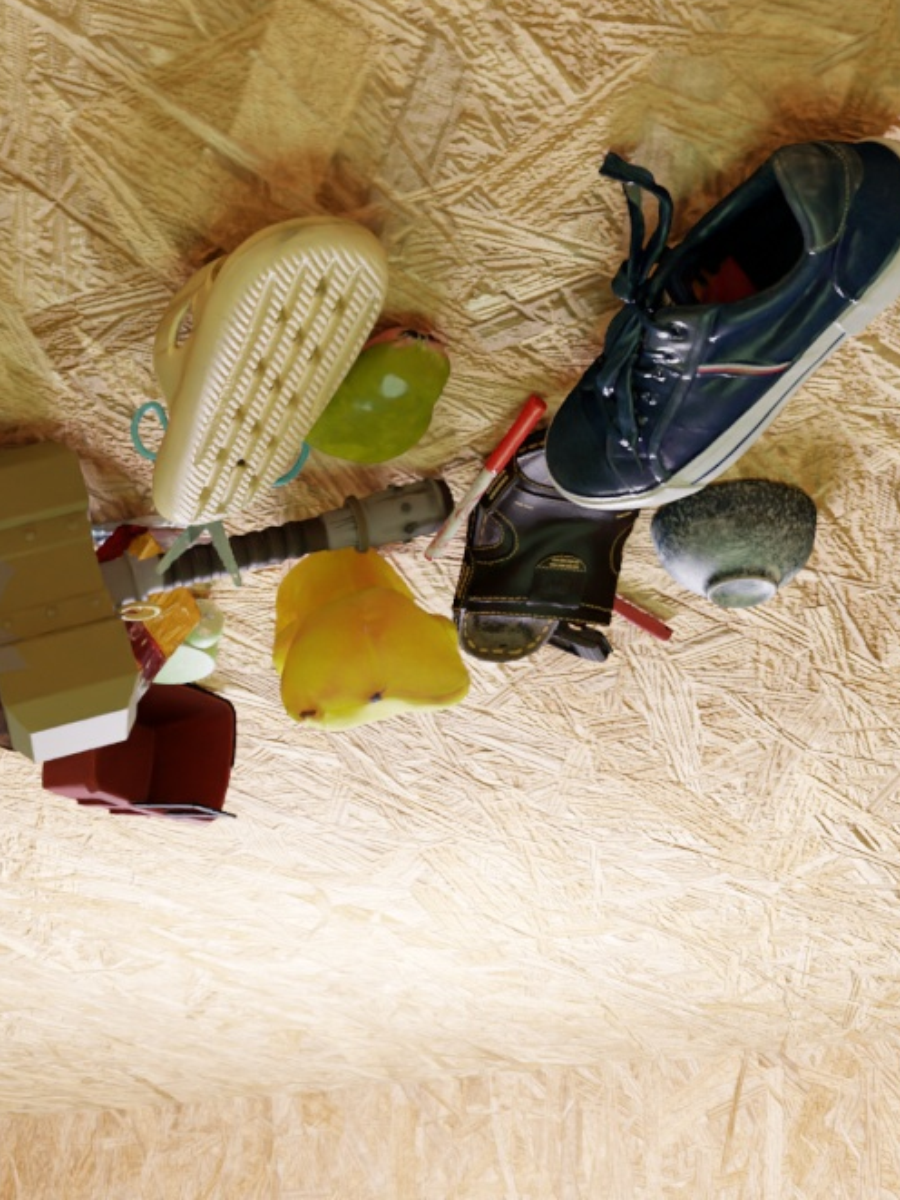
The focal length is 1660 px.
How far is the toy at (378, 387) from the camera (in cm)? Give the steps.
Endpoints: (426, 334), (345, 461)
True size ≈ 9.1 cm
Size in pixels = √((426 − 345)² + (461 − 334)²) = 151 px
Depth = focal length × true size ÷ size in pixels = 1660 × 9.1 ÷ 151 = 100.0 cm
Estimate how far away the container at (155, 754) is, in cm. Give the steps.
Endpoints: (44, 763), (234, 762)
True size ≈ 16.3 cm
Size in pixels = √((234 − 44)² + (763 − 762)²) = 190 px
Depth = focal length × true size ÷ size in pixels = 1660 × 16.3 ÷ 190 = 142.4 cm
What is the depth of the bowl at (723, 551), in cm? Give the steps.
Endpoints: (650, 530), (816, 530)
True size ≈ 11.6 cm
Size in pixels = 816 − 650 = 166 px
Depth = focal length × true size ÷ size in pixels = 1660 × 11.6 ÷ 166 = 116.0 cm
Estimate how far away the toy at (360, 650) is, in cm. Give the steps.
Endpoints: (273, 664), (465, 664)
True size ≈ 13.4 cm
Size in pixels = 465 − 273 = 192 px
Depth = focal length × true size ÷ size in pixels = 1660 × 13.4 ÷ 192 = 115.9 cm
